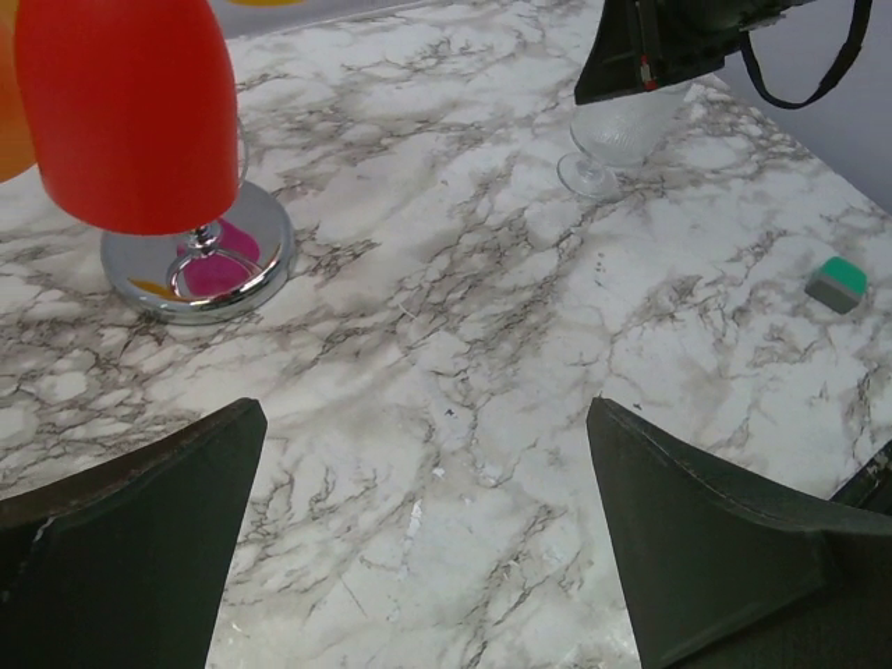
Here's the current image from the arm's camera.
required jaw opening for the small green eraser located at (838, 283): 48 mm
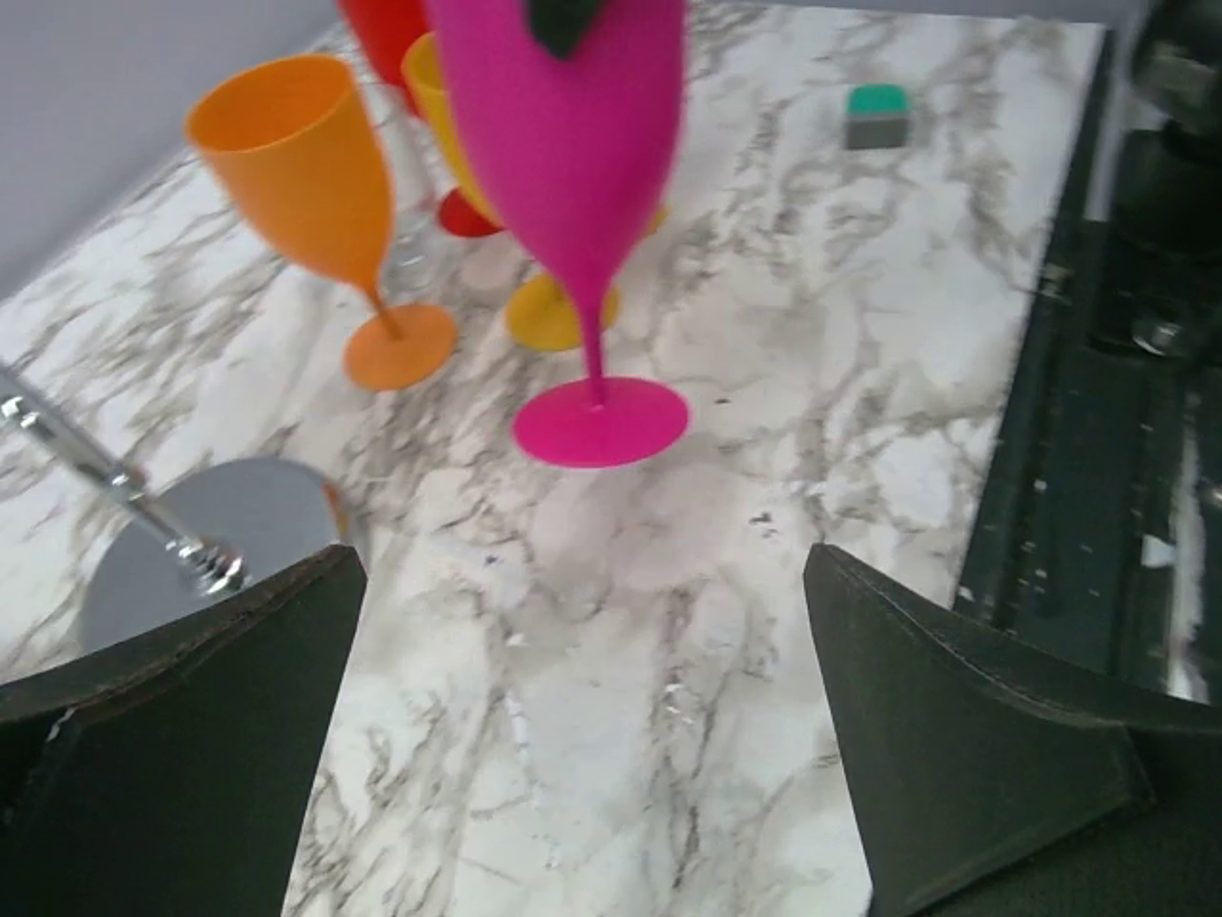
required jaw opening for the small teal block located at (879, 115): 42 mm
